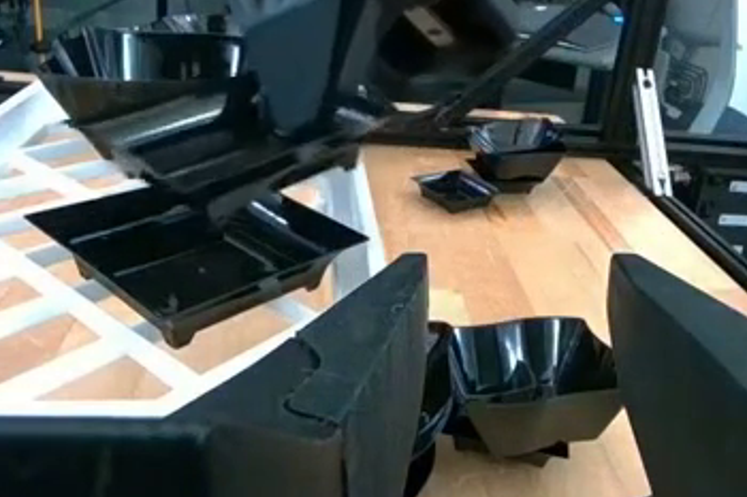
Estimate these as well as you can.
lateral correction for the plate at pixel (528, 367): right
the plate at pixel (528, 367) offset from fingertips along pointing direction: 7.6 in
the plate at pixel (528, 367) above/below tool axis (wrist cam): down by 6.3 in
